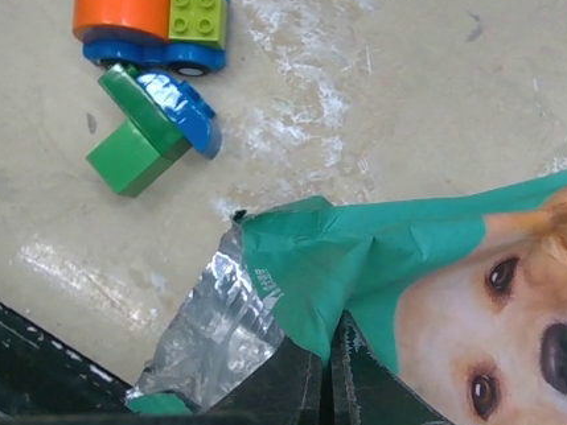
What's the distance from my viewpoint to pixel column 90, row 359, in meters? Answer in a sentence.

Measured from the camera, pixel column 90, row 359 is 0.409 meters away.

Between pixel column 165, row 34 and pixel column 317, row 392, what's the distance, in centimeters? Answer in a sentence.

The direct distance between pixel column 165, row 34 and pixel column 317, row 392 works out to 32.5 centimeters.

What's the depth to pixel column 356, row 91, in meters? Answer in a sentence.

Looking through the camera, pixel column 356, row 91 is about 0.396 meters away.

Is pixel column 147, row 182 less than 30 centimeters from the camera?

no

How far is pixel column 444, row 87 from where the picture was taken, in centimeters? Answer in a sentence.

Along the camera's viewing axis, pixel column 444, row 87 is 39.0 centimeters out.

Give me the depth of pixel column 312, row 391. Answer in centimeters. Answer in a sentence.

Pixel column 312, row 391 lies at roughly 9.2 centimeters from the camera.

